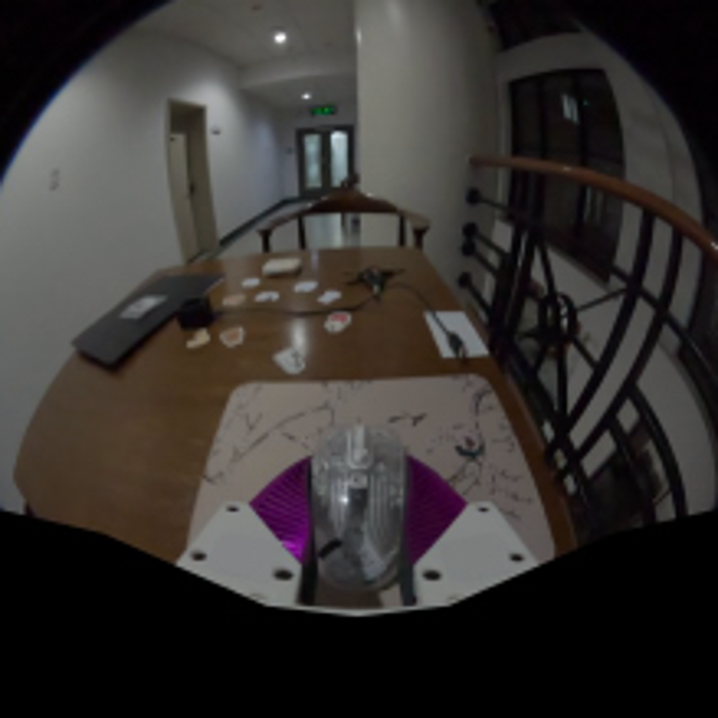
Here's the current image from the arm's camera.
Q1. Can you estimate how far point (273, 267) is from point (185, 303) in mm? A rough figure will do.
A1. 191 millimeters

Q2. What's the depth to point (267, 359) in mm? A rough figure will do.
A2. 317 millimeters

Q3. Guess how far point (493, 218) is from the lens. Answer in mm. A rough figure will do.
A3. 1469 millimeters

